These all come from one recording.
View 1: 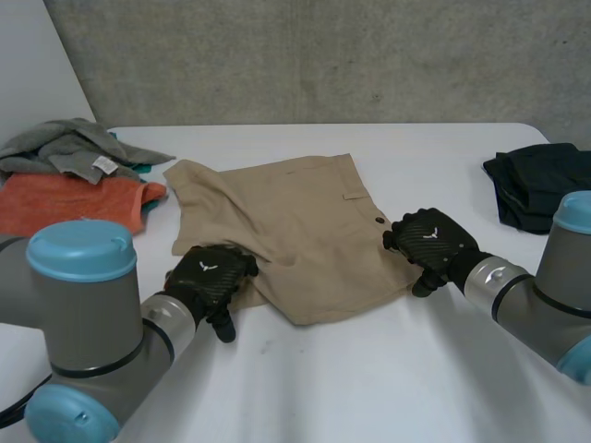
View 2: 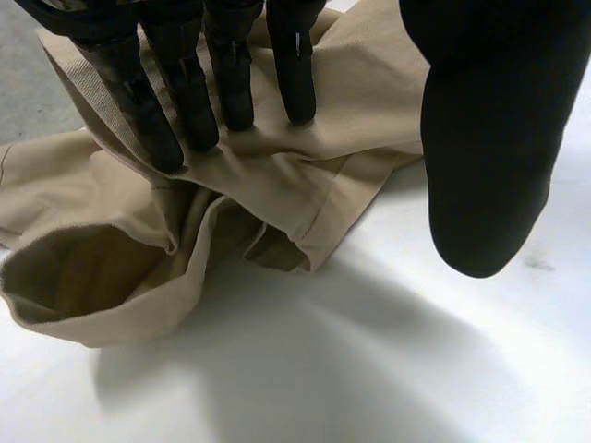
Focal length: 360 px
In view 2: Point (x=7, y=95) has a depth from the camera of 54.6 cm.
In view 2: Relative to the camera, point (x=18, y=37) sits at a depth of 53.2 cm.
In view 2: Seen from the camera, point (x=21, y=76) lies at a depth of 54.8 cm.
